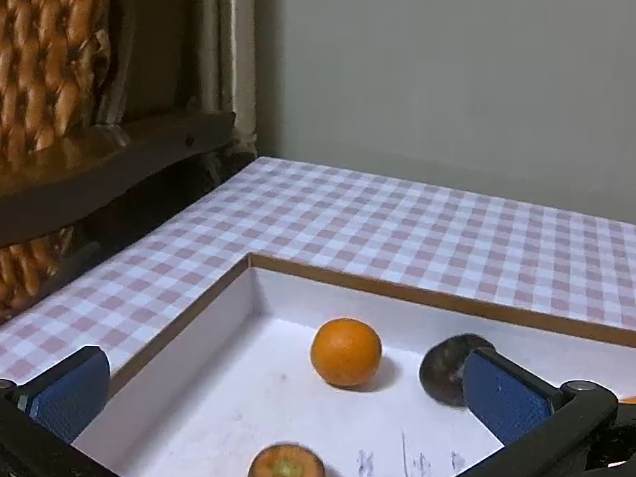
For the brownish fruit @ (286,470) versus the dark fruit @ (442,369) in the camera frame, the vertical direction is down.
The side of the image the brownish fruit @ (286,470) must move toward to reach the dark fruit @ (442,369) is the right.
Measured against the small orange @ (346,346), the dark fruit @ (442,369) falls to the right in the image.
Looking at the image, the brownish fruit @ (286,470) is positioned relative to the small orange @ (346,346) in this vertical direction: down.
